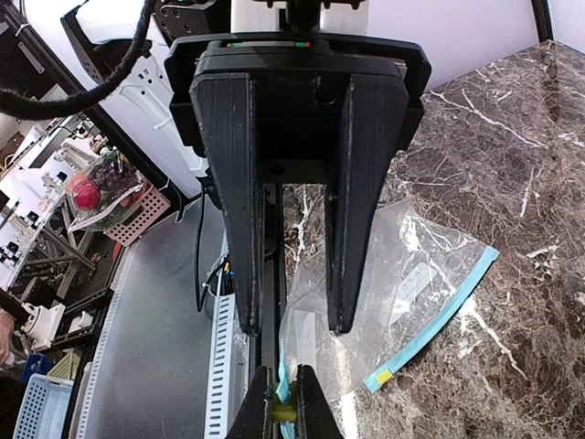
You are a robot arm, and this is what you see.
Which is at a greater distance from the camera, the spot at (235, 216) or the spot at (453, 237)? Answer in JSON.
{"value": "spot at (453, 237)"}
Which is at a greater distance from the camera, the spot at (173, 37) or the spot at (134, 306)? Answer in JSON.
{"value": "spot at (134, 306)"}
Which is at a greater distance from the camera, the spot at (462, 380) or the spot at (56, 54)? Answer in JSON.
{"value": "spot at (56, 54)"}
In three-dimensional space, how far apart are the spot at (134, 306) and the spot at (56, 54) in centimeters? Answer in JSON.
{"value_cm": 59.2}
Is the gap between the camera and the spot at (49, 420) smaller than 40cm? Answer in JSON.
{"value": false}
